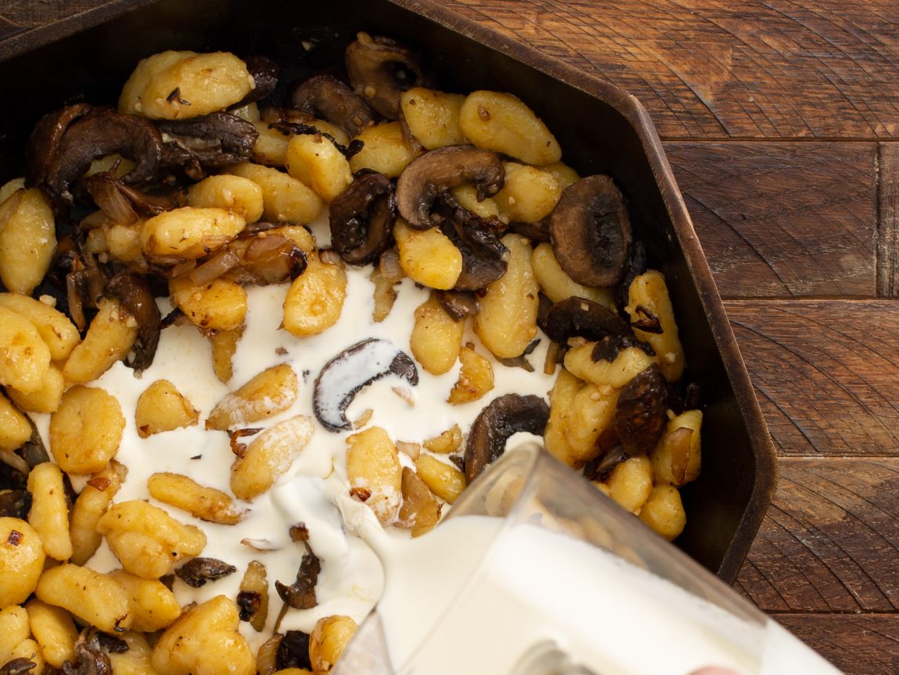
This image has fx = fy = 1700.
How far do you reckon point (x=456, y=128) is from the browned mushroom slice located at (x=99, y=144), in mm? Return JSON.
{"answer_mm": 110}
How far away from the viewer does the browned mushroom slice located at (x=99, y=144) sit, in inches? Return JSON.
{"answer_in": 20.6}
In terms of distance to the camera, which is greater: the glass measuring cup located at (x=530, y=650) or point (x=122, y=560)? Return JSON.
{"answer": "point (x=122, y=560)"}
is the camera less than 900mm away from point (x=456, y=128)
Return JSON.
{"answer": true}
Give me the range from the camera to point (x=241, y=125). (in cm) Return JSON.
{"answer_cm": 52.3}
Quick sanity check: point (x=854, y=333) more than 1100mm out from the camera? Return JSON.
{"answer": false}
